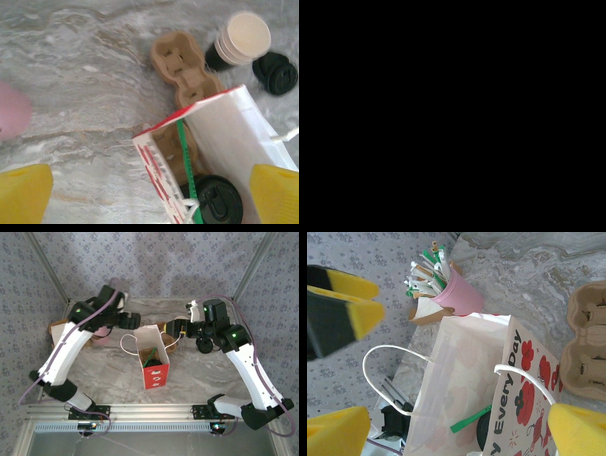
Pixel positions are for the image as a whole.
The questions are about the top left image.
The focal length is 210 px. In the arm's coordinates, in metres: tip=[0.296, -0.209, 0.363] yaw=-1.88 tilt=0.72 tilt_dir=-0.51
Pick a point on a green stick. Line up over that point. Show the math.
Green stick: at (186, 166)
Where the gripper would land: (122, 157)
Error right in the image ≈ 0.101 m
Error up in the image ≈ -0.012 m
Image right, in the arm's axes = (cos(yaw), sin(yaw)) = (cos(-1.88), sin(-1.88)) = (-0.304, -0.953)
Image up, in the arm's axes = (-sin(yaw), cos(yaw)) = (0.953, -0.304)
Move = error right * image right + error up * image up = 0.101 * (-0.304, -0.953) + (-0.012) * (0.953, -0.304) = (-0.042, -0.093) m
Goal = tip + move = (0.296, -0.209) + (-0.042, -0.093) = (0.254, -0.302) m
Length of the move = sqrt((-0.042)^2 + (-0.093)^2) = 0.102 m
Lined up before moving (within 0.02 m)? 0.102 >= 0.02, so no
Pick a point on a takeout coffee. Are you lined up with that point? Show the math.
Takeout coffee: at (219, 200)
Where the gripper would land: (122, 157)
Error right in the image ≈ 0.142 m
Error up in the image ≈ -0.059 m
Image right, in the arm's axes = (cos(yaw), sin(yaw)) = (cos(-1.88), sin(-1.88)) = (-0.304, -0.953)
Image up, in the arm's axes = (-sin(yaw), cos(yaw)) = (0.953, -0.304)
Move = error right * image right + error up * image up = 0.142 * (-0.304, -0.953) + (-0.059) * (0.953, -0.304) = (-0.099, -0.117) m
Goal = tip + move = (0.296, -0.209) + (-0.099, -0.117) = (0.197, -0.326) m
Length of the move = sqrt((-0.099)^2 + (-0.117)^2) = 0.153 m
Lined up (within 0.02 m)? 0.153 >= 0.02, so no
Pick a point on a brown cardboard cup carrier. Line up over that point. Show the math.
Brown cardboard cup carrier: at (180, 71)
Where the gripper would land: (122, 157)
Error right in the image ≈ 0.118 m
Error up in the image ≈ 0.177 m
Image right, in the arm's axes = (cos(yaw), sin(yaw)) = (cos(-1.88), sin(-1.88)) = (-0.304, -0.953)
Image up, in the arm's axes = (-sin(yaw), cos(yaw)) = (0.953, -0.304)
Move = error right * image right + error up * image up = 0.118 * (-0.304, -0.953) + 0.177 * (0.953, -0.304) = (0.133, -0.166) m
Goal = tip + move = (0.296, -0.209) + (0.133, -0.166) = (0.429, -0.375) m
Length of the move = sqrt(0.133^2 + (-0.166)^2) = 0.213 m
Lined up before moving (within 0.02 m)? 0.213 >= 0.02, so no
